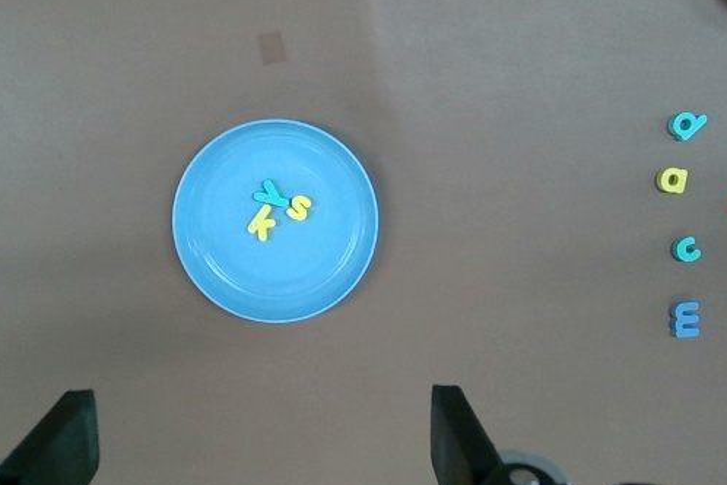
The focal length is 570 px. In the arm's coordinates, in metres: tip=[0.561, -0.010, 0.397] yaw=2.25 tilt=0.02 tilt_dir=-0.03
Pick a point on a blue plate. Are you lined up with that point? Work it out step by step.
Blue plate: pixel (275, 219)
Spot straight below the gripper: (297, 206)
Offset right in the image ≈ -0.023 m
Offset up in the image ≈ -0.014 m
Image right, in the arm's axes = (cos(yaw), sin(yaw)) = (cos(2.25), sin(2.25)) = (-0.628, 0.778)
Image up, in the arm's axes = (-sin(yaw), cos(yaw)) = (-0.778, -0.628)
Move = offset right × image right + offset up × image up = -0.023 × (-0.628, 0.778) + (-0.014) × (-0.778, -0.628) = (0.025, -0.009) m
Goal = tip + move = (0.561, -0.010) + (0.025, -0.009) = (0.586, -0.019) m
Distance to move = √(0.025² + (-0.009)²) = 0.027 m
Lined up (within 0.02 m)? 0.027 ≥ 0.02, so no
